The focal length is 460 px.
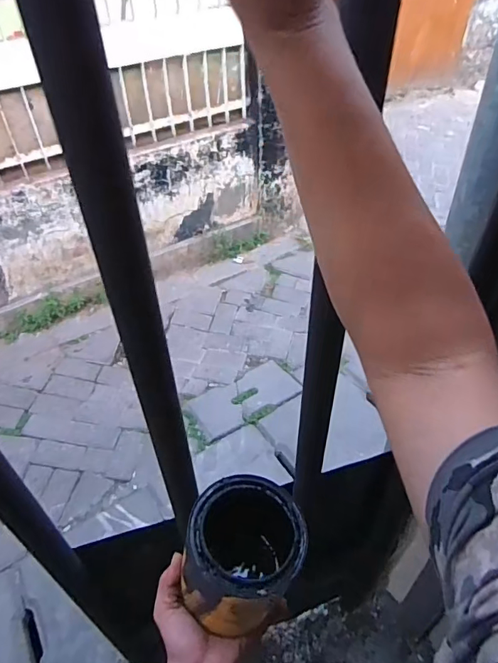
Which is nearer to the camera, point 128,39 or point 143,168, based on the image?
point 128,39

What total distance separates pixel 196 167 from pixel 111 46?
640mm

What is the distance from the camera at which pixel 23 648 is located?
138.5 cm

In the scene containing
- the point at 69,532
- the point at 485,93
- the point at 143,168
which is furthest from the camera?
the point at 143,168

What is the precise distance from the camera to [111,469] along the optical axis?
1.833m

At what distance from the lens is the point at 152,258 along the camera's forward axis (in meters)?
2.547

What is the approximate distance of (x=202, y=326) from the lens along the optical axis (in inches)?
92.71

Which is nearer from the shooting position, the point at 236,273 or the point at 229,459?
the point at 229,459

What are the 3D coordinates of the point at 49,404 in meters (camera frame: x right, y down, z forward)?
(-0.889, 0.326, 2.044)

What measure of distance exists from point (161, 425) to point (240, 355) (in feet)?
5.636

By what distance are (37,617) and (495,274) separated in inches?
64.30

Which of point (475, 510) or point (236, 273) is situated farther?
point (236, 273)

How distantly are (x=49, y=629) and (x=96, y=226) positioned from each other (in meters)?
1.558

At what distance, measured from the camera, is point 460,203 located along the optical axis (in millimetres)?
687

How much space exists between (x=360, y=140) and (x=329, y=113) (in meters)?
0.022

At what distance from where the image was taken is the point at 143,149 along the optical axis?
7.106 ft

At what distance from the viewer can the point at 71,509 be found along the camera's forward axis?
1739mm

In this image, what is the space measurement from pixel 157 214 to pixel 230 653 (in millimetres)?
2183

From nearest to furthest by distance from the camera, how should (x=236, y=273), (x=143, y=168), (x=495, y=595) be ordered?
(x=495, y=595)
(x=143, y=168)
(x=236, y=273)

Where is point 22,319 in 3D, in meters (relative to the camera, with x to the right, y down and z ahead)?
(-1.127, -0.058, 2.276)

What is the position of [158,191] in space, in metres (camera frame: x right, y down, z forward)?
(-0.456, -0.705, 2.304)

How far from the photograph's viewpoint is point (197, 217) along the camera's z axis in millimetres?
2501

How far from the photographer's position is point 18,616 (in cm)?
144.4
